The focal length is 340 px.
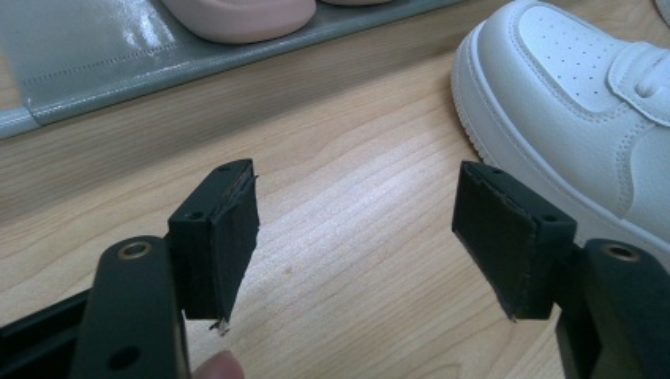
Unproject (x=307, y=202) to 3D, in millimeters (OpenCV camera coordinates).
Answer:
(-14, 7, 175)

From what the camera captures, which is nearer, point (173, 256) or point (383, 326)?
point (173, 256)

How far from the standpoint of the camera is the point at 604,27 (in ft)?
1.041

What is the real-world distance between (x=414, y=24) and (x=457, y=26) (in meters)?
0.038

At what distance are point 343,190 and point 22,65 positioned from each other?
0.589 feet

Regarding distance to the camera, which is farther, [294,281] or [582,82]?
[582,82]

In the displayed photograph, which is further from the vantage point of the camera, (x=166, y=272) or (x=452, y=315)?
(x=452, y=315)

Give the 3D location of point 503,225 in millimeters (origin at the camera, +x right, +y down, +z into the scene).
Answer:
(41, 9, 84)

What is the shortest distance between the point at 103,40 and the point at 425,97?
19.7cm

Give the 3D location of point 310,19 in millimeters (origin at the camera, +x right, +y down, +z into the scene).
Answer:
(-17, -116, 232)

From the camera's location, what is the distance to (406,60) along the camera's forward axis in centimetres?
24.1

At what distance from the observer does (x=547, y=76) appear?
0.589 feet

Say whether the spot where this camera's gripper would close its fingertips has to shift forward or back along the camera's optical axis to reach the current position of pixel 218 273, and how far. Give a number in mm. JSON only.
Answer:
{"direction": "back", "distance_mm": 32}

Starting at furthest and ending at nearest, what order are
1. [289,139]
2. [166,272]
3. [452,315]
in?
1. [289,139]
2. [452,315]
3. [166,272]

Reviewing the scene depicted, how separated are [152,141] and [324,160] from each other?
3.51 inches

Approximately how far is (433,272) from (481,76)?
0.379 ft

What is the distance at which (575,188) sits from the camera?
0.177 meters

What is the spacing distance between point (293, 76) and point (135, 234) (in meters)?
0.127

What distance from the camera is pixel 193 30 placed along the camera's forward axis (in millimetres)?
199

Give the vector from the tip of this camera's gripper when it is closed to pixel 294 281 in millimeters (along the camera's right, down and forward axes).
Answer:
(-23, 46, 47)

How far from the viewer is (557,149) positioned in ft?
0.578

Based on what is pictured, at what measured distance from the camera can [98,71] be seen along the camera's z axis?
0.183 metres

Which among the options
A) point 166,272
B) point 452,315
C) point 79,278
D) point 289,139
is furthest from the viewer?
point 289,139

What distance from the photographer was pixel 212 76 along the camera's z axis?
0.202 m

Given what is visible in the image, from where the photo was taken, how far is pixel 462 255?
0.177m

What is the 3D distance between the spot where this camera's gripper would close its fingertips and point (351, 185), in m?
0.077

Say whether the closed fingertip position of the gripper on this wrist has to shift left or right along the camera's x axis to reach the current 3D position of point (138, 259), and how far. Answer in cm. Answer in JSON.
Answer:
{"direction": "left", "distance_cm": 4.4}
